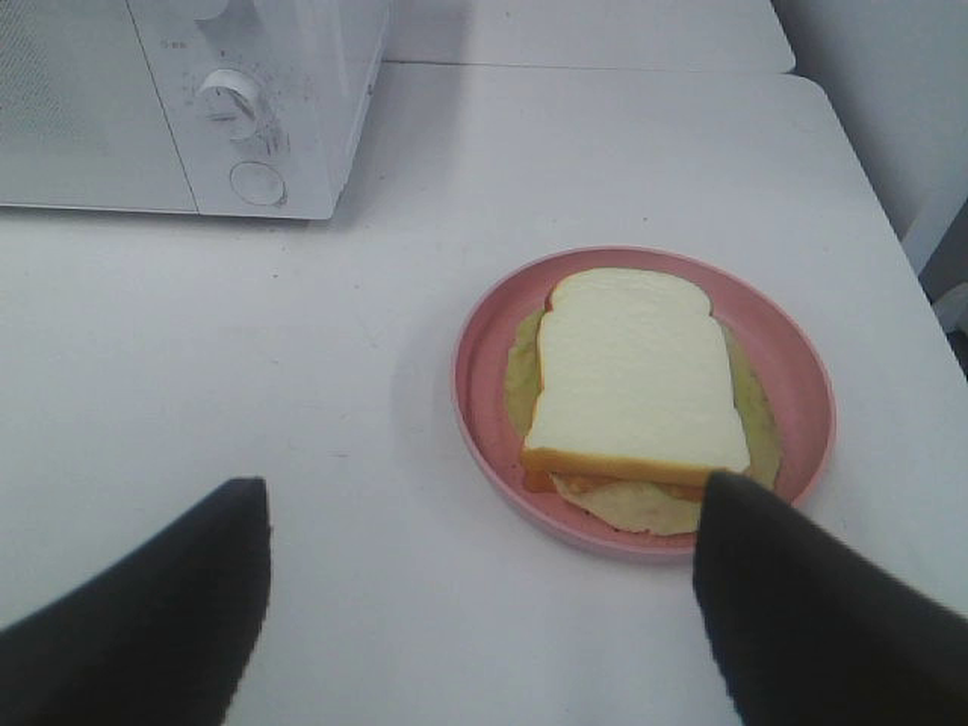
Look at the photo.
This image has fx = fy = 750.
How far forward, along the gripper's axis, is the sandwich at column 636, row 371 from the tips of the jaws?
About 10.1 inches
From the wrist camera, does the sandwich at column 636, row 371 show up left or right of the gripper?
Right
